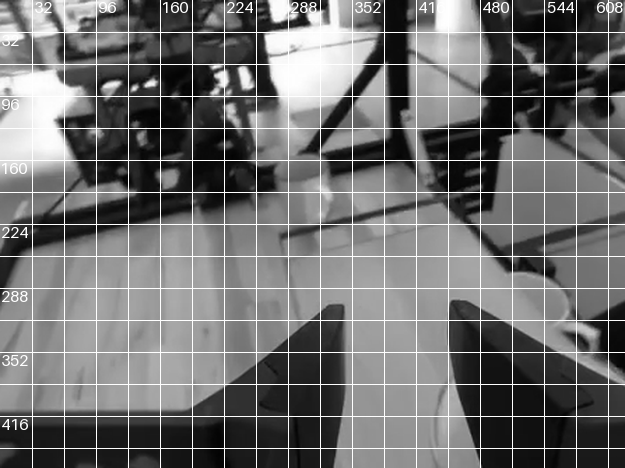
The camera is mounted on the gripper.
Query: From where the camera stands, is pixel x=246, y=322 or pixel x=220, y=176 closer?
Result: pixel x=246, y=322
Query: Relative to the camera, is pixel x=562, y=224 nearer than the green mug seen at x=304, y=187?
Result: no
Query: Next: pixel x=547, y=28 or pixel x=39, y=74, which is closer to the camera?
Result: pixel x=547, y=28
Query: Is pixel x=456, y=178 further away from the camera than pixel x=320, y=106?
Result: no
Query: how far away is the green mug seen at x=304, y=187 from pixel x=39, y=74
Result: 494.8 centimetres
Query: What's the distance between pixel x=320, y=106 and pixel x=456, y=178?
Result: 249.9 centimetres
